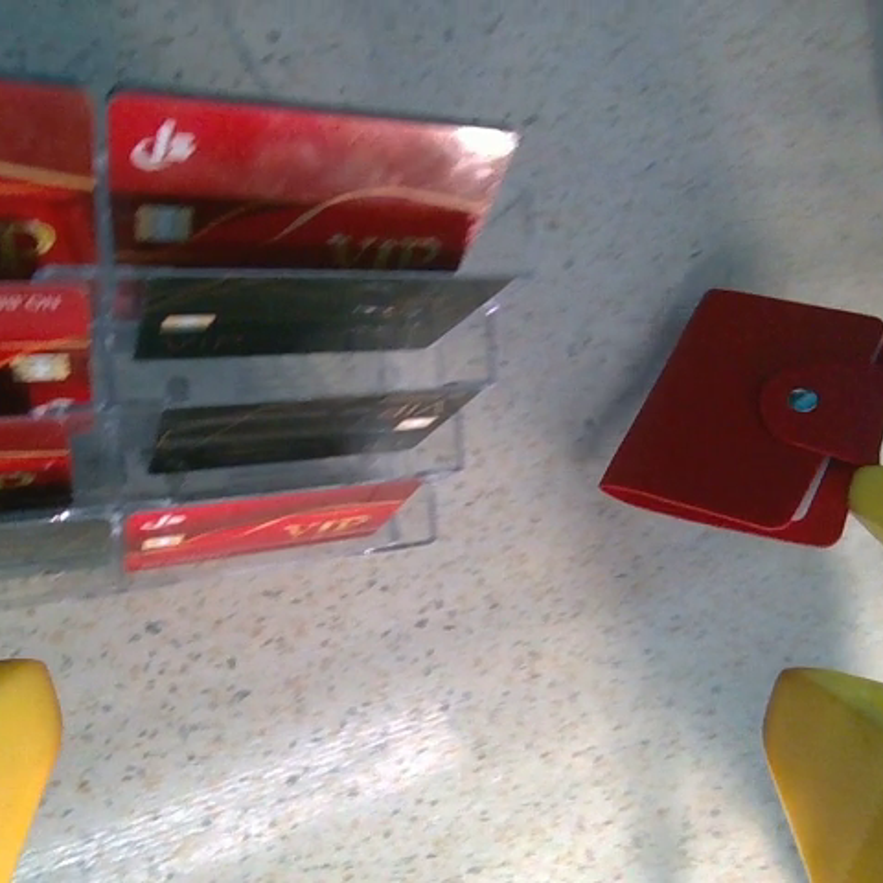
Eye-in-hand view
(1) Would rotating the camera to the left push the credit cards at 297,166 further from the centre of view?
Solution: No
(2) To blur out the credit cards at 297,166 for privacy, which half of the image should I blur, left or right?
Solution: Left
